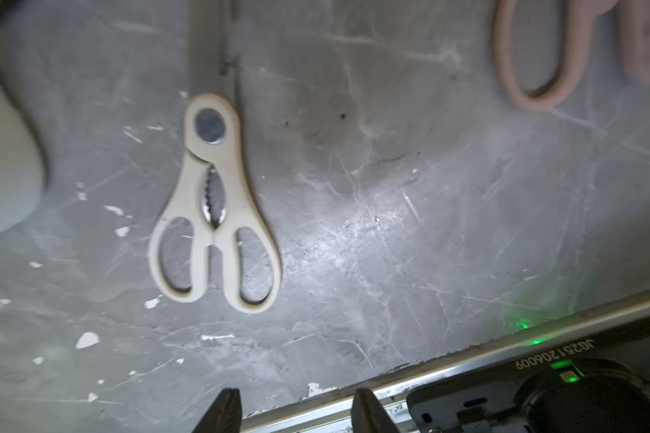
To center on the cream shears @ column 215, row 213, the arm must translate left.
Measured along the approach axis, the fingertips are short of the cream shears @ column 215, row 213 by 103 mm.
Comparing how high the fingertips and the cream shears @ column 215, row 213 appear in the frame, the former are lower.
